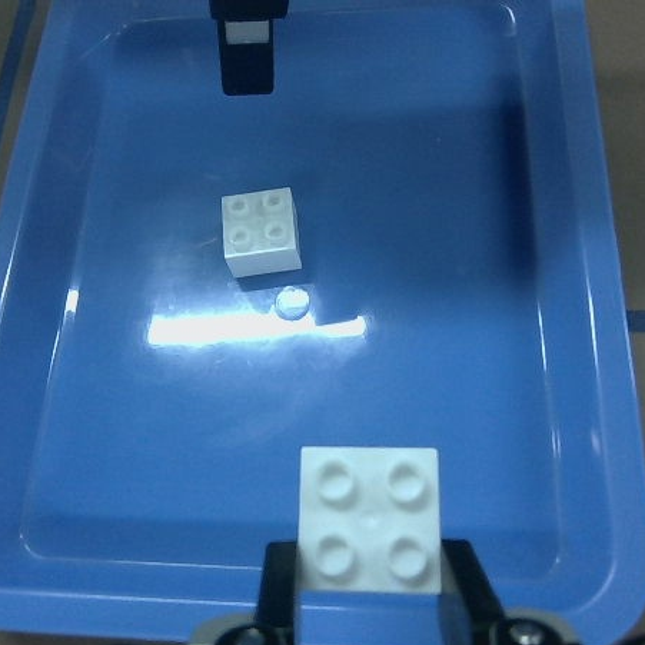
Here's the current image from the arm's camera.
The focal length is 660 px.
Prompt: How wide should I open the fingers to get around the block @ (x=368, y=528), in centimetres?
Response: 3 cm

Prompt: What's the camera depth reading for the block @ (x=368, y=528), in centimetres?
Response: 15 cm

